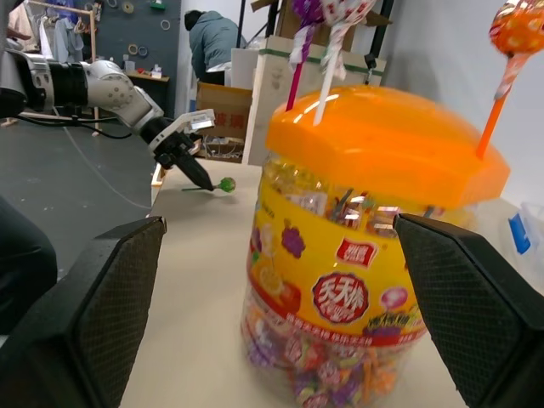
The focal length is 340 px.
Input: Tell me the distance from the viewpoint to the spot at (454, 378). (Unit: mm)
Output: 72 millimeters from the camera.
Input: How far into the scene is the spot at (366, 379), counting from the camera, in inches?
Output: Roughly 8.3 inches from the viewpoint.
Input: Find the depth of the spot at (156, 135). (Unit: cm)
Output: The depth is 48.2 centimeters.
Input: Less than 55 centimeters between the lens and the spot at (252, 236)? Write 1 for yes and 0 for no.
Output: 1
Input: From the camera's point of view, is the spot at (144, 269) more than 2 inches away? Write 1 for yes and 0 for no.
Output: 1
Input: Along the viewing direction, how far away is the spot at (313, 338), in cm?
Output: Maybe 19.8 centimeters.
